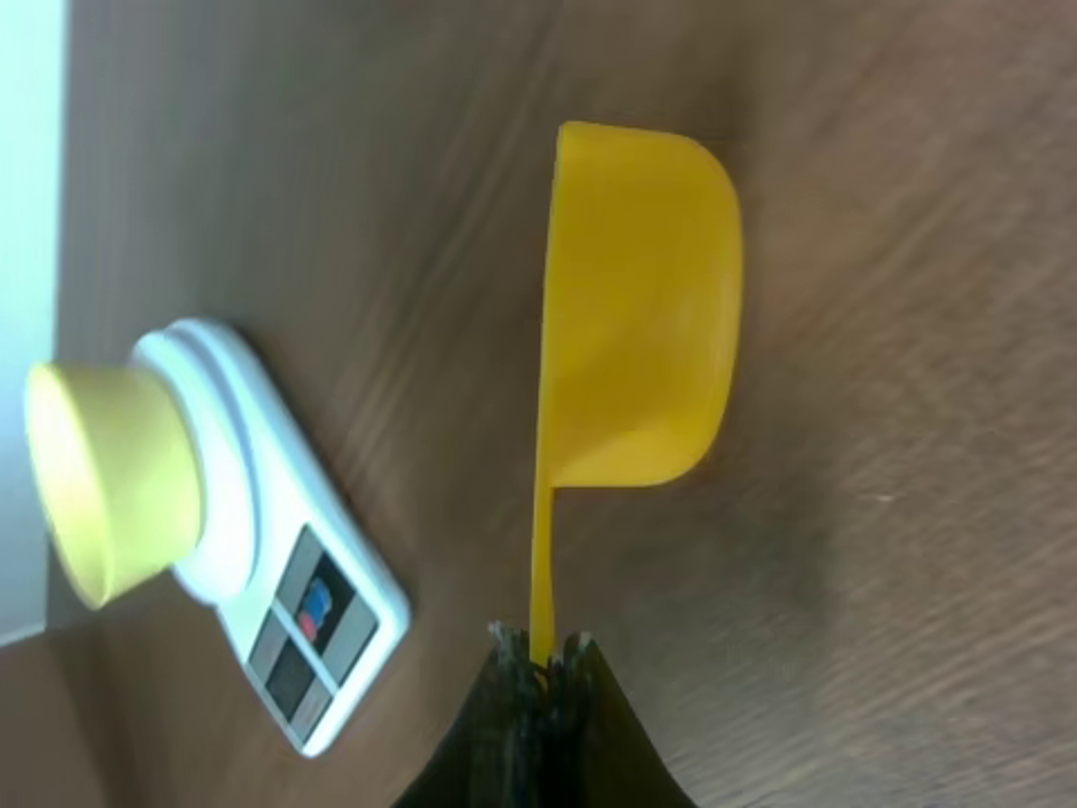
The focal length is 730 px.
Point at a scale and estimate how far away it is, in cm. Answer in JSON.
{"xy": [281, 564], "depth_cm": 33.5}
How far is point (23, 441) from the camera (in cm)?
74.7
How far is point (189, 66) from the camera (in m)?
0.37
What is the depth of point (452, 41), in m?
0.23
